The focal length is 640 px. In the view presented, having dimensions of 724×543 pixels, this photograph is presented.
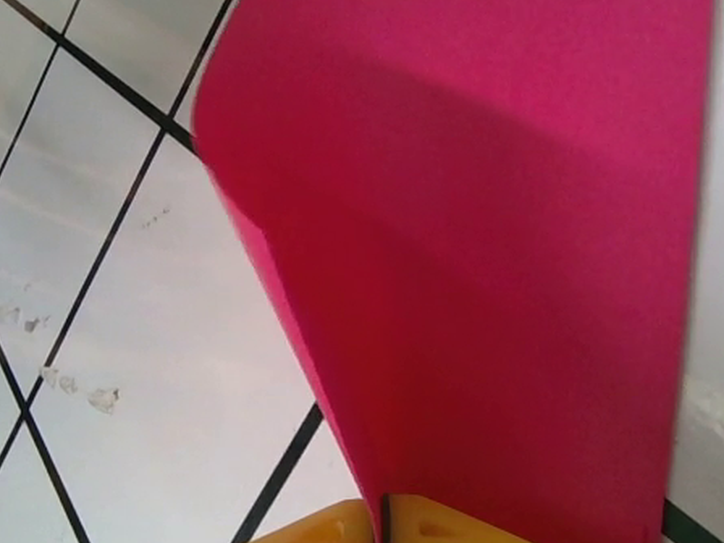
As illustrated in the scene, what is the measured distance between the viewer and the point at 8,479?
195mm

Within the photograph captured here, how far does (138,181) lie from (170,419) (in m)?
0.07

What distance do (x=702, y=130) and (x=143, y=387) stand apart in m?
0.14

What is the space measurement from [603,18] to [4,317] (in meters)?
0.21

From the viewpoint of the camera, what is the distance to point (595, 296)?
0.305ft

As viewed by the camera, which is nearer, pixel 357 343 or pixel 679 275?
pixel 679 275

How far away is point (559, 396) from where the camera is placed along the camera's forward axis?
9.2cm

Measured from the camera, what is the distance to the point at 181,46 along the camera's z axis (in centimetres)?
18.9

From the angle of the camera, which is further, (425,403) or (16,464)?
(16,464)

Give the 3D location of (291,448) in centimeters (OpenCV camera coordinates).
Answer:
(-1.4, 3.5, 12.5)

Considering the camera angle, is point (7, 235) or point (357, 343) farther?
point (7, 235)

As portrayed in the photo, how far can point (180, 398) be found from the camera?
15.1 cm

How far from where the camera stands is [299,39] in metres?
0.15

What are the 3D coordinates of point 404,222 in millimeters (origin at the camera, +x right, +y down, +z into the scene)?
(8, -9, 118)

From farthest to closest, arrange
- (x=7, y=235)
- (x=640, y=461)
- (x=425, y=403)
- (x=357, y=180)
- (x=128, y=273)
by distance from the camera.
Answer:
(x=7, y=235) → (x=128, y=273) → (x=357, y=180) → (x=425, y=403) → (x=640, y=461)

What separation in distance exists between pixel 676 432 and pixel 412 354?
4.3cm

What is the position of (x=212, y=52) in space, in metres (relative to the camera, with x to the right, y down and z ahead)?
(-0.041, -0.060, 0.177)

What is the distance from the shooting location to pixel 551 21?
0.358ft

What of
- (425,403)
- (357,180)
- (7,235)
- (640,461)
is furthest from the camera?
(7,235)

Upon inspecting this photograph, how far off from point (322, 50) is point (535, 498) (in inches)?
4.09

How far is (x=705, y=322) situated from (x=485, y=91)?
0.05m

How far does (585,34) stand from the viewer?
105 millimetres

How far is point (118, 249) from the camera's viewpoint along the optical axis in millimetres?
185
